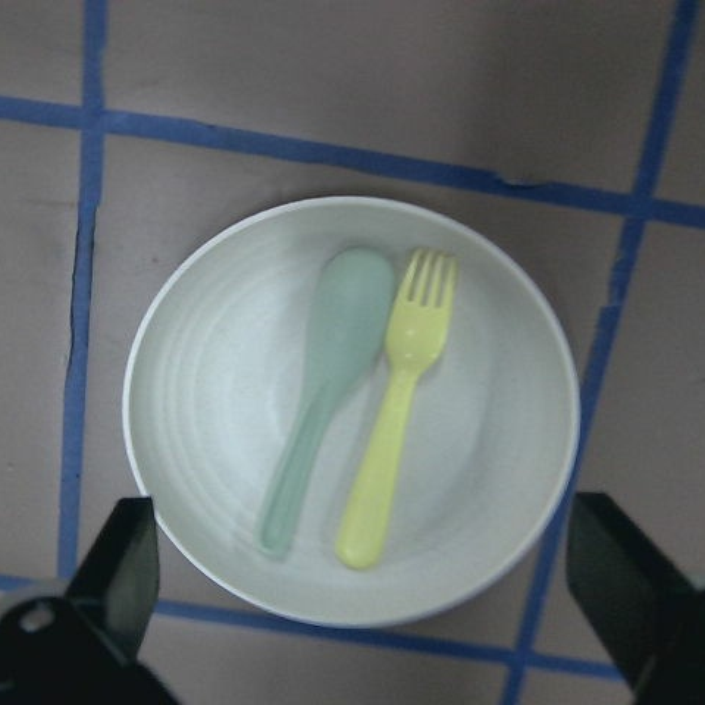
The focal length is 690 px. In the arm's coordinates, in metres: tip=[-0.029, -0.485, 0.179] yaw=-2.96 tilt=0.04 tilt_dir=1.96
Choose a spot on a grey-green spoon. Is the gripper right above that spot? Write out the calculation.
Grey-green spoon: pixel (350, 309)
Going straight down, the gripper lands at: (340, 345)
Gap right in the picture ≈ 0.004 m
Gap up in the picture ≈ 0.018 m
Picture right, in the arm's axes = (cos(yaw), sin(yaw)) = (cos(-2.96), sin(-2.96)) = (-0.984, -0.181)
Picture up, in the arm's axes = (-sin(yaw), cos(yaw)) = (0.181, -0.984)
Move = gap right * picture right + gap up * picture up = 0.004 * (-0.984, -0.181) + 0.018 * (0.181, -0.984) = (-0.001, -0.018) m
Target = tip + move = (-0.029, -0.485) + (-0.001, -0.018) = (-0.030, -0.503) m
Distance to move = sqrt((-0.001)^2 + (-0.018)^2) = 0.018 m
Lined up (within 0.02 m)? 0.018 < 0.02, so yes
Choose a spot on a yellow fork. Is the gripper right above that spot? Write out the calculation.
Yellow fork: pixel (419, 323)
Going straight down, the gripper lands at: (340, 345)
Gap right in the picture ≈ 0.034 m
Gap up in the picture ≈ 0.013 m
Picture right, in the arm's axes = (cos(yaw), sin(yaw)) = (cos(-2.96), sin(-2.96)) = (-0.984, -0.181)
Picture up, in the arm's axes = (-sin(yaw), cos(yaw)) = (0.181, -0.984)
Move = gap right * picture right + gap up * picture up = 0.034 * (-0.984, -0.181) + 0.013 * (0.181, -0.984) = (-0.031, -0.019) m
Target = tip + move = (-0.029, -0.485) + (-0.031, -0.019) = (-0.060, -0.504) m
Distance to move = sqrt((-0.031)^2 + (-0.019)^2) = 0.036 m
Lined up (within 0.02 m)? 0.036 >= 0.02, so no
